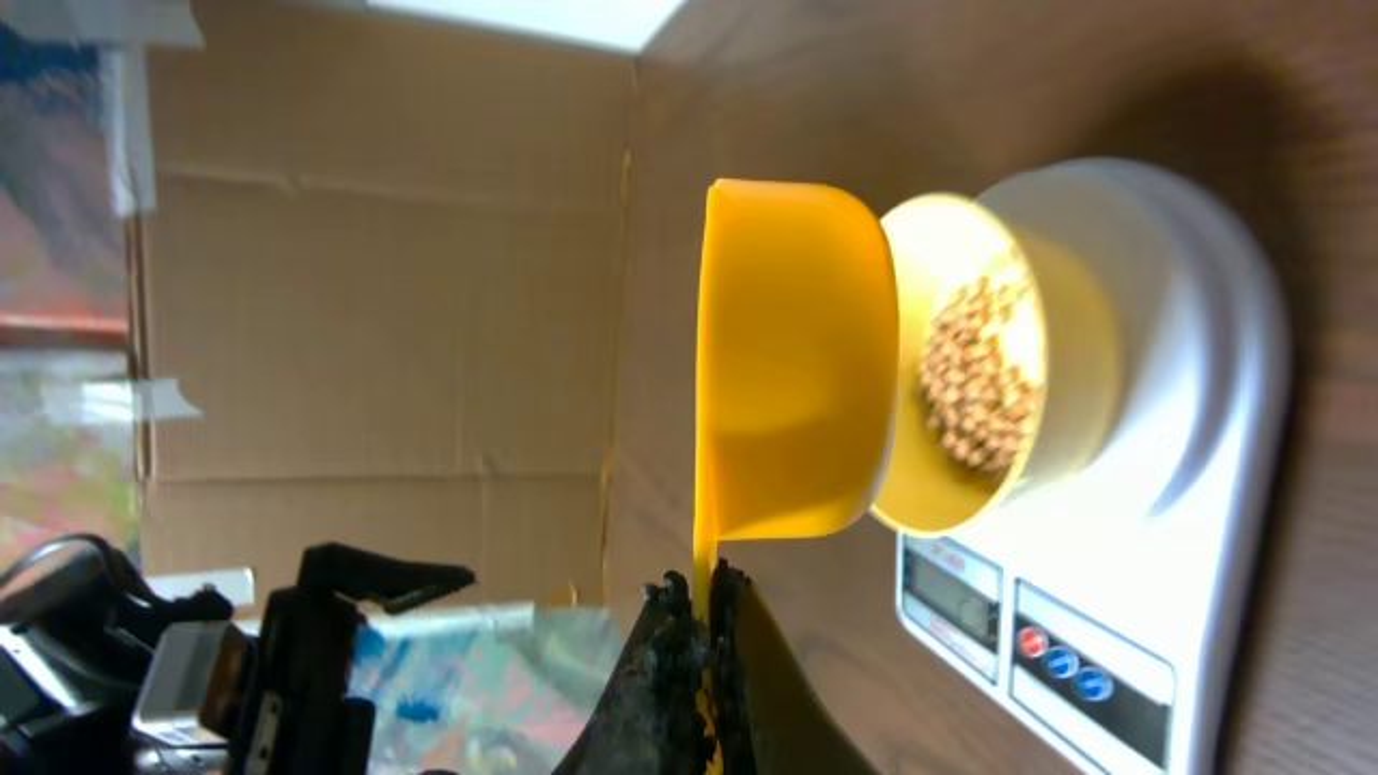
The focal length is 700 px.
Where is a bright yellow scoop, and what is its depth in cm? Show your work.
Position in the image: (797, 283)
Opposite edges: (698, 397), (894, 403)
Size in pixels = sqrt((894 - 698)**2 + (403 - 397)**2) = 196 px
Real size ~ 2.9 cm
Distance from the camera = focal length * real size / size in pixels = 700 * 2.9 / 196 = 10.4 cm
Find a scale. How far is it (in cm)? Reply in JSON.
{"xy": [1073, 601], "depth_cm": 25.6}
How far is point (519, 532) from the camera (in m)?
1.04
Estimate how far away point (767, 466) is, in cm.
9.9
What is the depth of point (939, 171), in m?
0.37
